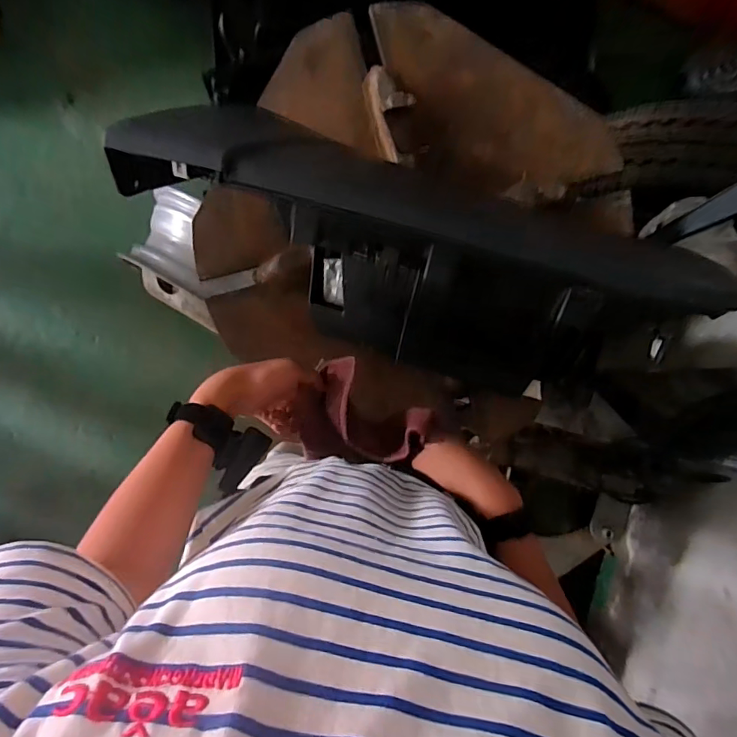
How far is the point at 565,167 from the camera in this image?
0.74 meters

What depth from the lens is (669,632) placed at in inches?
41.41

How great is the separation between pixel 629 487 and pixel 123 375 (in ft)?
4.04

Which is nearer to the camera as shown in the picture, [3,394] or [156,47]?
[3,394]

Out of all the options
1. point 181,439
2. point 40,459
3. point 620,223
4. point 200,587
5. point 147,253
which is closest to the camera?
point 200,587

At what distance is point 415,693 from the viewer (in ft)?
0.60

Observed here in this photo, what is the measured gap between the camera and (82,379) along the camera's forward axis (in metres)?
1.30

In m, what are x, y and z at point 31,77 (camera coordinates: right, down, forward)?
(-0.854, -0.722, 1.327)

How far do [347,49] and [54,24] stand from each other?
1073mm

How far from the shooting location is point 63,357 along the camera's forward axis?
1303 millimetres

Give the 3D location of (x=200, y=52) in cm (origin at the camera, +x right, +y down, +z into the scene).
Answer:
(-47.8, -87.7, 150.2)

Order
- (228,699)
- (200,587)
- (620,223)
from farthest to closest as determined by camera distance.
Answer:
(620,223), (200,587), (228,699)

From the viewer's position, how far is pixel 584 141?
0.76m

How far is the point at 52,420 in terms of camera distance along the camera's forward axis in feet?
4.23

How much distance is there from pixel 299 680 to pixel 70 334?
1380mm

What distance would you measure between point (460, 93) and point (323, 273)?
360mm

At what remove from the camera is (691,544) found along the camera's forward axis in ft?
3.54

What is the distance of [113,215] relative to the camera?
1.35m

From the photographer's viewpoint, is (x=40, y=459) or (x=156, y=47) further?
(x=156, y=47)

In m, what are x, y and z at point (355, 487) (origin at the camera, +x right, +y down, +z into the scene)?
(-0.010, 0.090, 0.351)

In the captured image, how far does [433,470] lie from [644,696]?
1035mm

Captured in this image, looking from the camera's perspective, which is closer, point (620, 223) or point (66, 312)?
point (620, 223)

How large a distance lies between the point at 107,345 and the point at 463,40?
3.545 ft
